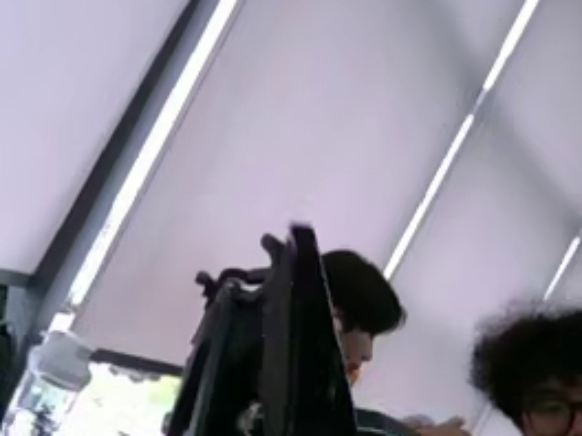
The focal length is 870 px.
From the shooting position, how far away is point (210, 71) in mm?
1690

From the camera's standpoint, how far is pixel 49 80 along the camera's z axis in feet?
4.490

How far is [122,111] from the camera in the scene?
1.576m

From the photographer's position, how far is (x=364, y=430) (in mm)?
209

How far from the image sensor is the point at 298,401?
0.191 meters

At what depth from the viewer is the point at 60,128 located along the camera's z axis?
1447 mm

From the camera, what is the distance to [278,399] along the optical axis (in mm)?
196

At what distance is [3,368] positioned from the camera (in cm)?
9.6

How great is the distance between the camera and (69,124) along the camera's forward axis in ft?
4.806
